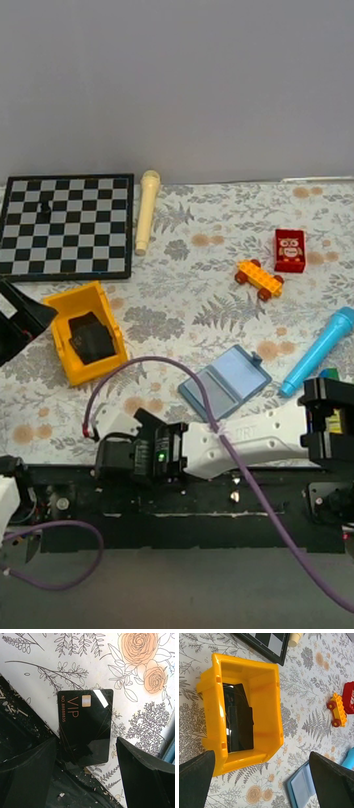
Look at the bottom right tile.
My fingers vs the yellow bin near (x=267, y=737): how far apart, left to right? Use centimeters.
right by 0.8 cm
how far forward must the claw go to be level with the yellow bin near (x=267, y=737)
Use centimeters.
about 12.2 cm
